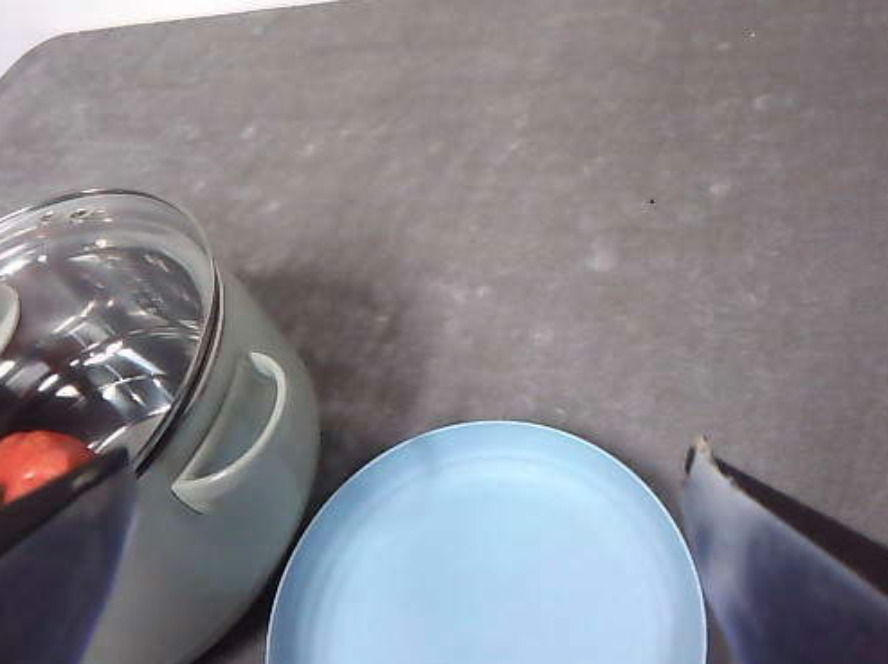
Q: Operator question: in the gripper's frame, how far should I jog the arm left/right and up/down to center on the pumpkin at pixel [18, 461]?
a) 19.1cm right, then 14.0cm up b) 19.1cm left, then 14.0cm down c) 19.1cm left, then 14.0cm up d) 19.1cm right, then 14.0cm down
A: b
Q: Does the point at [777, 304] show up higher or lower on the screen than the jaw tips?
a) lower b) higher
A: b
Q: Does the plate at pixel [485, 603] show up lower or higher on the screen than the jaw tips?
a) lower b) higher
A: a
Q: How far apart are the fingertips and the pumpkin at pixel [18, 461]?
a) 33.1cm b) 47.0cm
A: a
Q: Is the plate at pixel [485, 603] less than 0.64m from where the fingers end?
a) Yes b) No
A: a
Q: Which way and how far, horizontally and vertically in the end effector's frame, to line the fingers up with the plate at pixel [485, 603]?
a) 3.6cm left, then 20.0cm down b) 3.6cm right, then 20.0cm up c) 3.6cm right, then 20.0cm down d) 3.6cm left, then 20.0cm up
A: c
